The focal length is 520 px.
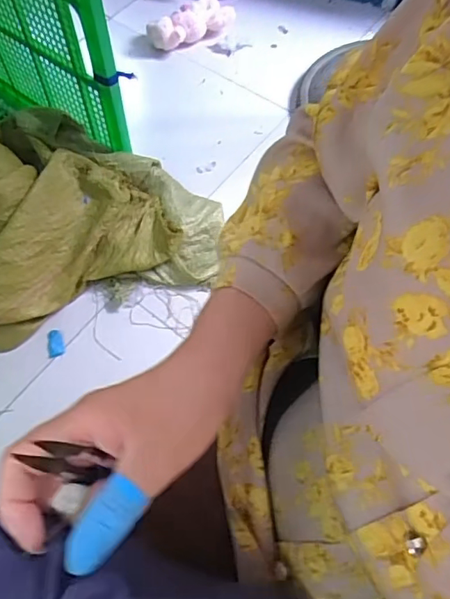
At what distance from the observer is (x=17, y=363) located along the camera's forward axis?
0.949 m

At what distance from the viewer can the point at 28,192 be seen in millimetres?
959

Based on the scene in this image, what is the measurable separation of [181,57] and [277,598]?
130.1 centimetres

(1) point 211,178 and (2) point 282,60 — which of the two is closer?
(1) point 211,178

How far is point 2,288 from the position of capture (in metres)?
0.914

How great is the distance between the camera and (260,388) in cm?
38.0

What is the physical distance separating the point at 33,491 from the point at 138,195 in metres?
0.846

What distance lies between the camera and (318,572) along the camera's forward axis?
1.045 feet

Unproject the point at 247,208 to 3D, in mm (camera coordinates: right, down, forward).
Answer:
(17, -68, 379)

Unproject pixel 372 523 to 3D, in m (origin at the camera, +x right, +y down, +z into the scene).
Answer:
(0.075, 0.114, 0.288)

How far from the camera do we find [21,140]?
1.020 m

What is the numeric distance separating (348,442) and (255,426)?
3.28 inches

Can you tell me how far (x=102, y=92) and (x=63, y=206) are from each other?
0.761 ft

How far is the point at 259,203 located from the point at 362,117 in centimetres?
8.8

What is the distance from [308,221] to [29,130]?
3.017ft

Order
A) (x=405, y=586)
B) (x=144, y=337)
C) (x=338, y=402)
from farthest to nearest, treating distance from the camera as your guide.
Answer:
(x=144, y=337)
(x=338, y=402)
(x=405, y=586)

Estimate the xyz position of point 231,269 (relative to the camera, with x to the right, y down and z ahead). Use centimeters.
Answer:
(0.4, -2.0, 33.6)

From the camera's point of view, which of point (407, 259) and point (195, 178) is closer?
point (407, 259)

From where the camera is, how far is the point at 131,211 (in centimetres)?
103.0

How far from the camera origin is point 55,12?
0.819 m

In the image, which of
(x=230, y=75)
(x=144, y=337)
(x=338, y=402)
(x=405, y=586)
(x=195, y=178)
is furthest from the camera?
(x=230, y=75)

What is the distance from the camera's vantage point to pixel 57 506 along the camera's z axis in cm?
27.5
